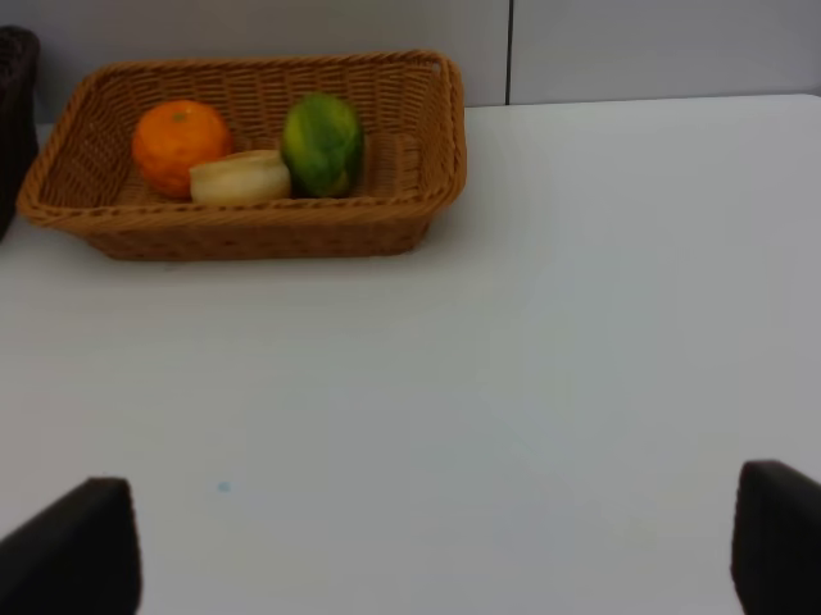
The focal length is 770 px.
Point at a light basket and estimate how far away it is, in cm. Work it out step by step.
Pixel: (244, 231)
Edge pixels: (31, 167), (466, 150)
Size in the image = √((466 − 31)² + (167 − 150)²) = 435 px
Real size ≈ 30.1 cm
Depth = focal length × real size ÷ size in the image = 770 × 30.1 ÷ 435 = 53.3 cm
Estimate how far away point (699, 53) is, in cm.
65.5
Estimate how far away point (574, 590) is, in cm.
38.0
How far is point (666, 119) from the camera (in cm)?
66.1
